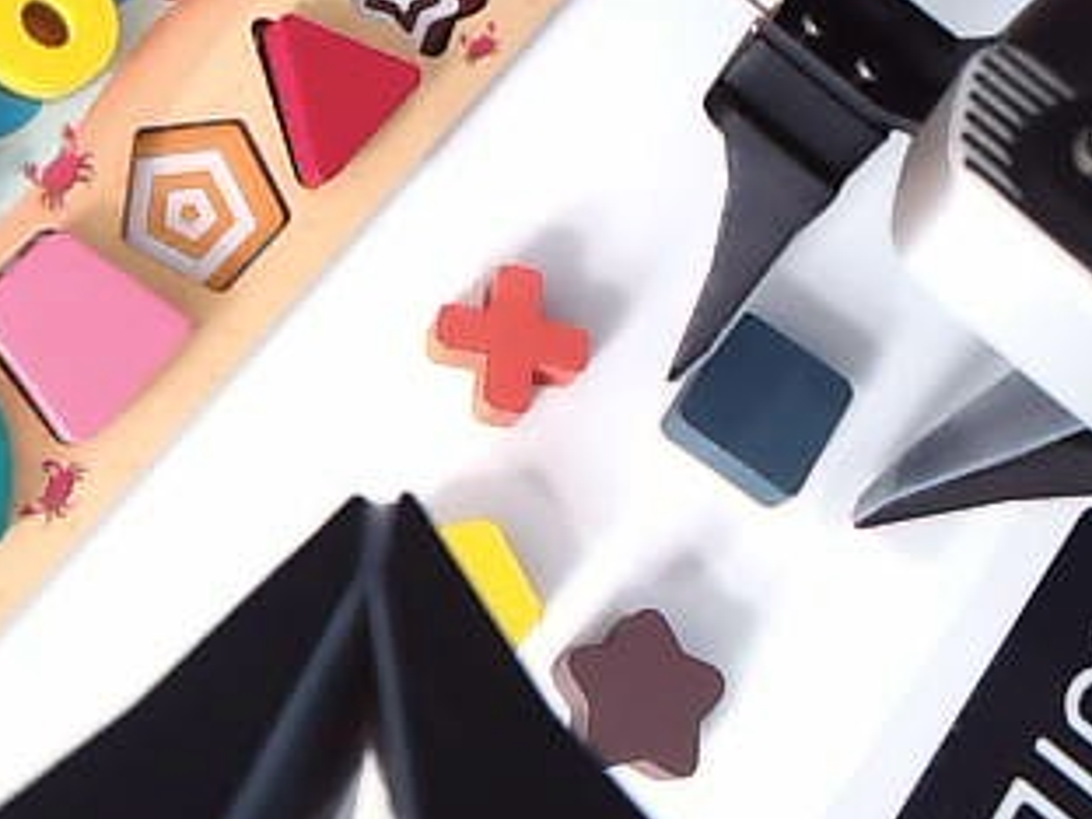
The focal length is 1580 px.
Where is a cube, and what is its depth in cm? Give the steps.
Position in the image: (764, 411)
Endpoints: (701, 366), (820, 452)
Apparent size = sqrt((820 - 701)^2 + (452 - 366)^2) = 147 px
Actual size ≈ 3.0 cm
Distance = focal length * actual size / apparent size = 1580 * 3.0 / 147 = 32.2 cm
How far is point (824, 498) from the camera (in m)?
0.335
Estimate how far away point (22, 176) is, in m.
0.293
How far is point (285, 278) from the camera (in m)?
0.312
